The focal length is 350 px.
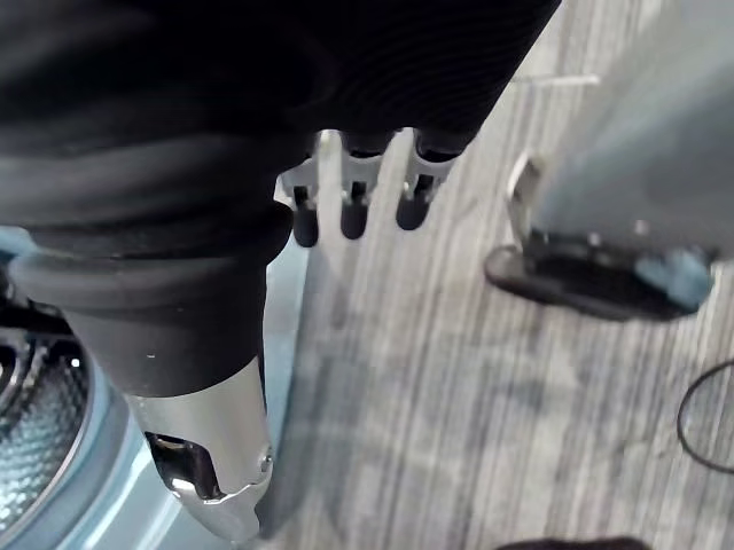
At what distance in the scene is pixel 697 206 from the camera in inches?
7.38

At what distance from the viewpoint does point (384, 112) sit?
2.59 inches

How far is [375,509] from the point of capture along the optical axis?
53.1 centimetres

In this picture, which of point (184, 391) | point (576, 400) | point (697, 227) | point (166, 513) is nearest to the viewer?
point (184, 391)

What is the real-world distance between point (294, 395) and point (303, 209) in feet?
1.70

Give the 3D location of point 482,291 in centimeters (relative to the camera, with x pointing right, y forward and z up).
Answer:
(18.8, 51.6, -0.7)

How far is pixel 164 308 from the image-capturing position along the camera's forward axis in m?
0.05

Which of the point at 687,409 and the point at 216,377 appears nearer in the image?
the point at 216,377

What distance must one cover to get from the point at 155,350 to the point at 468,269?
0.52m

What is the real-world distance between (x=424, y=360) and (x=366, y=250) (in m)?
0.21

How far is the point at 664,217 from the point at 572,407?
1.082 ft

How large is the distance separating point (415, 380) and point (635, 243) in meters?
0.36

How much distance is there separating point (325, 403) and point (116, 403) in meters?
0.32

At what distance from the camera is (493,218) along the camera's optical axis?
1.721 ft

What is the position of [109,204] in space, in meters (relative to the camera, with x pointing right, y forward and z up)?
(-0.029, 0.041, 0.010)

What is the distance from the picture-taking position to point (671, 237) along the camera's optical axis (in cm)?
21.9

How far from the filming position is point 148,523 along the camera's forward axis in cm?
35.4

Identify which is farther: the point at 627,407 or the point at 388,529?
the point at 388,529

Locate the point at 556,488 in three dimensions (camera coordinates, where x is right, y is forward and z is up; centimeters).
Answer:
(25.8, 44.2, -26.0)

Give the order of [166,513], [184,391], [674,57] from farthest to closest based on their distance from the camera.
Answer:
[166,513] > [674,57] > [184,391]

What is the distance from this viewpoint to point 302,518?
58.2cm

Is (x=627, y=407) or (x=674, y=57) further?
(x=627, y=407)

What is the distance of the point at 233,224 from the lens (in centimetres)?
5.2
